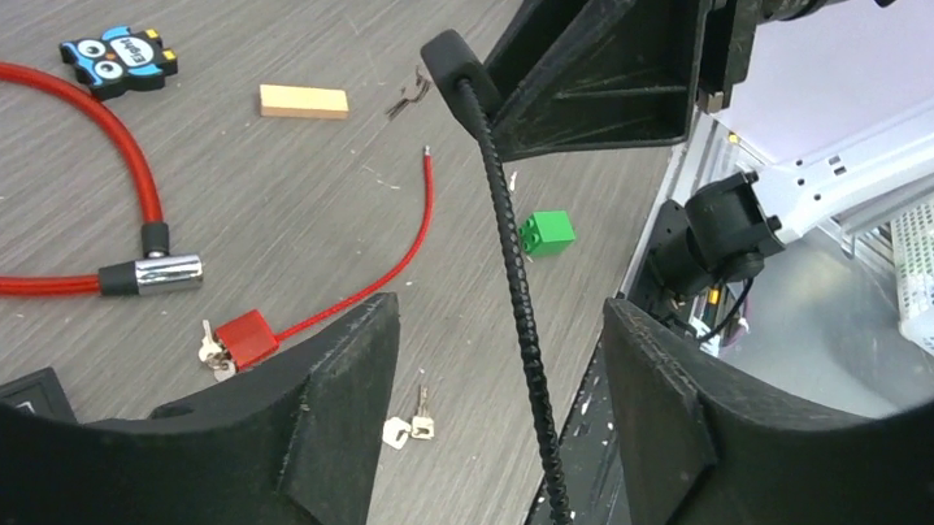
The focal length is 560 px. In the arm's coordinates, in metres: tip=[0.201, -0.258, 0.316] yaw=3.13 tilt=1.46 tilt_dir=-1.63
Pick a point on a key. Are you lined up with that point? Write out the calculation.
Key: at (421, 420)
Spot straight below the gripper: (325, 481)
Offset right in the image ≈ 0.063 m
Offset up in the image ≈ 0.048 m
Image right, in the arm's axes = (cos(yaw), sin(yaw)) = (cos(3.13), sin(3.13)) = (-1.000, 0.012)
Image up, in the arm's axes = (-sin(yaw), cos(yaw)) = (-0.012, -1.000)
Move = offset right × image right + offset up × image up = 0.063 × (-1.000, 0.012) + 0.048 × (-0.012, -1.000) = (-0.064, -0.047) m
Target = tip + move = (0.201, -0.258) + (-0.064, -0.047) = (0.137, -0.305) m
Length of the move = √((-0.064)² + (-0.047)²) = 0.079 m
Lined up (within 0.02 m)? 0.079 ≥ 0.02, so no
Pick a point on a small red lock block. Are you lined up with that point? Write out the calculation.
Small red lock block: at (246, 335)
Spot straight below the gripper: (325, 481)
Offset right in the image ≈ -0.071 m
Offset up in the image ≈ 0.085 m
Image right, in the arm's axes = (cos(yaw), sin(yaw)) = (cos(3.13), sin(3.13)) = (-1.000, 0.012)
Image up, in the arm's axes = (-sin(yaw), cos(yaw)) = (-0.012, -1.000)
Move = offset right × image right + offset up × image up = -0.071 × (-1.000, 0.012) + 0.085 × (-0.012, -1.000) = (0.070, -0.086) m
Target = tip + move = (0.201, -0.258) + (0.070, -0.086) = (0.271, -0.344) m
Length of the move = √(0.070² + (-0.086)²) = 0.111 m
Lined up (within 0.02 m)? 0.111 ≥ 0.02, so no
